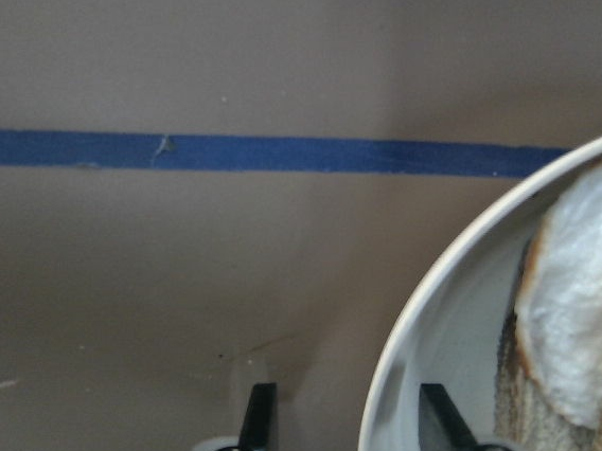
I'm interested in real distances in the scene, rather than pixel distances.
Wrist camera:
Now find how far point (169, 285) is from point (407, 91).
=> approx. 9.1 centimetres
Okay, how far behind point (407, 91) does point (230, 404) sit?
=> approx. 2.2 centimetres
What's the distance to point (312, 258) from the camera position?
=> approx. 15.2 centimetres
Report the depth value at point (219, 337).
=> approx. 15.6 centimetres
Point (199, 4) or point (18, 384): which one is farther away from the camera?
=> point (18, 384)
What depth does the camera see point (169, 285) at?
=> approx. 15.0 centimetres
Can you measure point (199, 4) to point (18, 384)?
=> approx. 12.7 centimetres
